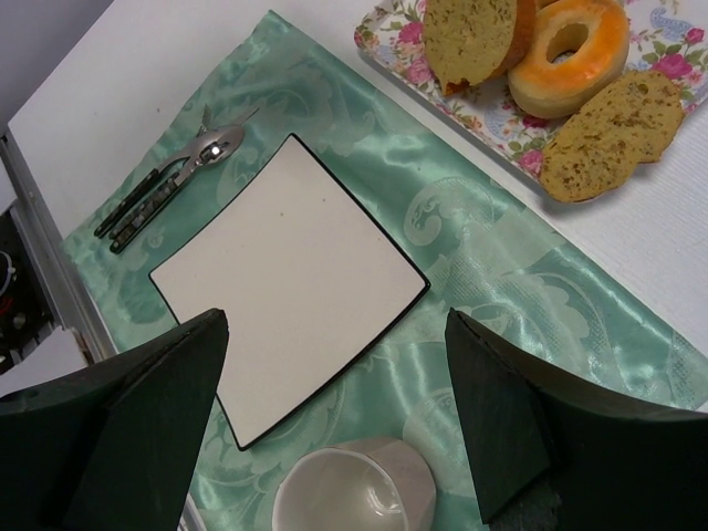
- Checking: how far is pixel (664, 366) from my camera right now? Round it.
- Looks like 29 cm.
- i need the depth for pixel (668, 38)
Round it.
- That's 34 cm.
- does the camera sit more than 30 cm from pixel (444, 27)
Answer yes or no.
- Yes.
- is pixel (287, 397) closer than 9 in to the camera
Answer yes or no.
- No.
